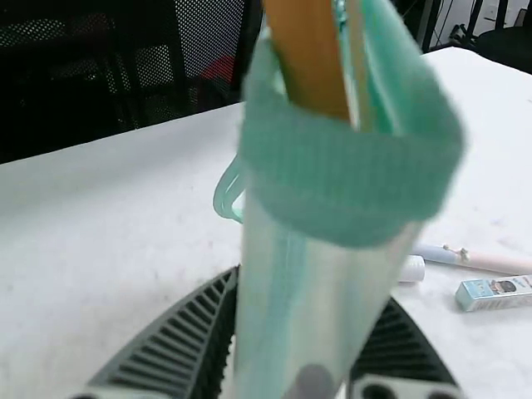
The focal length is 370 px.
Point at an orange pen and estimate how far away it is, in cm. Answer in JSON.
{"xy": [307, 58], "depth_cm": 6.5}
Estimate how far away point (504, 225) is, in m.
0.325
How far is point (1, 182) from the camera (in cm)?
38.5
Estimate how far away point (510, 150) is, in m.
0.409
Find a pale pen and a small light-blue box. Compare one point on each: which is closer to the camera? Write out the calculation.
Pale pen: at (465, 258), depth ~ 29.6 cm
Small light-blue box: at (495, 293), depth ~ 26.2 cm
Comparison: 26.2 < 29.6
Closer: small light-blue box
